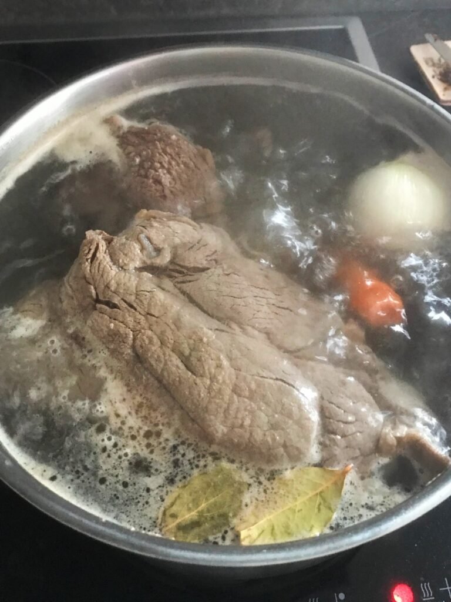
Can you estimate how far the large piece of meat @ (140, 179) is from the orange carrot piece @ (370, 296)? Give it in centimetres. Reply in plain English.
Approximately 15.9 cm.
distance from camera to the orange carrot piece @ (370, 296)? Give it in centimetres. Reply in plain English.
Maybe 50.7 cm.
Estimate the camera's range to the large piece of meat @ (140, 179). Give it in centimetres. Reply in plain English.
Maybe 54.5 cm.
Give me the range from the camera to the yellowed bay leaf @ (294, 507). Give it in centimetres. Reply in plain English.
I'd say 43.4 cm.
